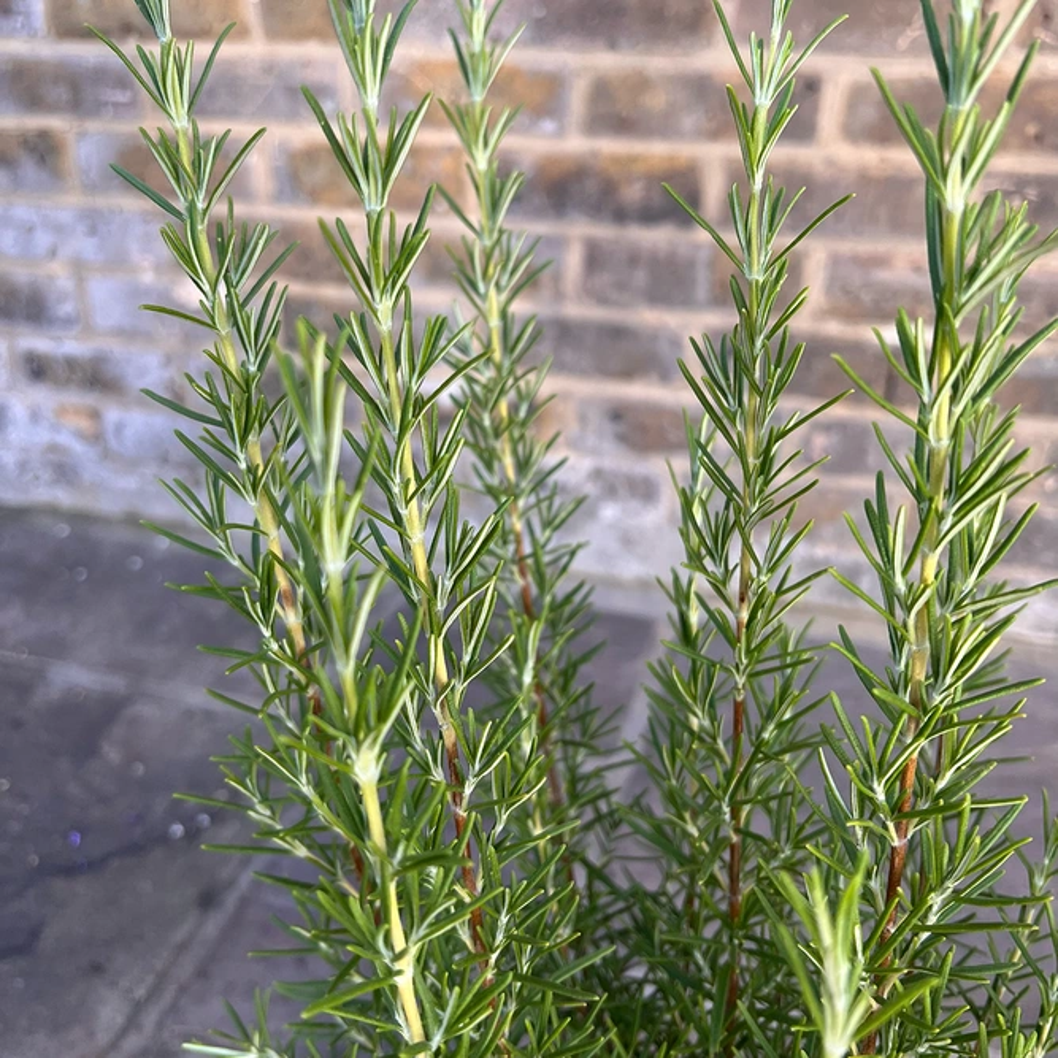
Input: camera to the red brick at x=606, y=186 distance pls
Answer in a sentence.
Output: The distance between the lens and the red brick at x=606, y=186 is 1.31 m.
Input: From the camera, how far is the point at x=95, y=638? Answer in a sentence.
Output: Looking through the camera, the point at x=95, y=638 is about 1.43 m away.
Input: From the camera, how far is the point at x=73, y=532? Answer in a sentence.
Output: Along the camera's viewing axis, the point at x=73, y=532 is 1.62 m out.
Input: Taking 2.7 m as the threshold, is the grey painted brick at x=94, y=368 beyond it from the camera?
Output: no
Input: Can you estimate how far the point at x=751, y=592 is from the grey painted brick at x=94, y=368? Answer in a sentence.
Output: Taking depth into account, the grey painted brick at x=94, y=368 and the point at x=751, y=592 are 1.04 m apart.
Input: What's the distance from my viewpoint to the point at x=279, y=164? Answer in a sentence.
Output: The point at x=279, y=164 appears at a camera distance of 1.39 m.
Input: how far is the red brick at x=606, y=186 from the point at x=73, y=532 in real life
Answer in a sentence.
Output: The red brick at x=606, y=186 lies at a distance from the point at x=73, y=532 of about 0.67 m.
